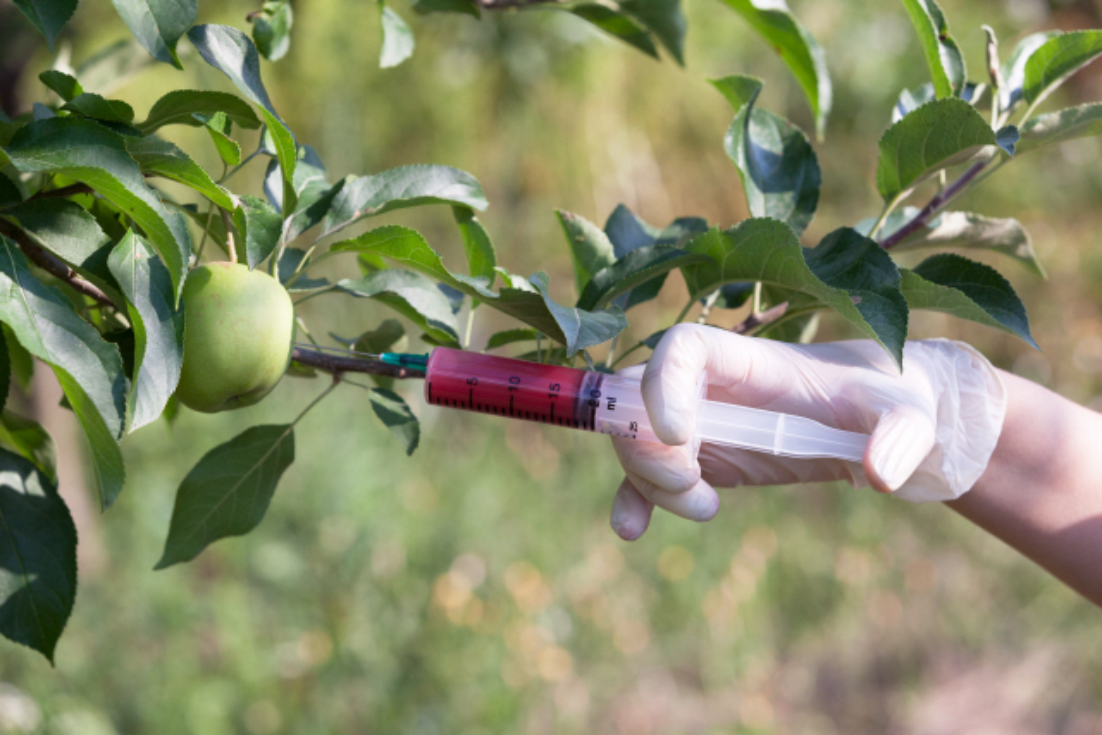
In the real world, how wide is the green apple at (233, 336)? Approx. 52 mm
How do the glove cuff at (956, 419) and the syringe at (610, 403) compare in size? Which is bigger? The syringe
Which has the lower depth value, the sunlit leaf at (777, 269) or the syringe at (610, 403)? The sunlit leaf
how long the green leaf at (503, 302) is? Approx. 101 mm
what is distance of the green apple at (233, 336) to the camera Approx. 371 mm
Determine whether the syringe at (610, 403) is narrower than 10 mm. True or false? False
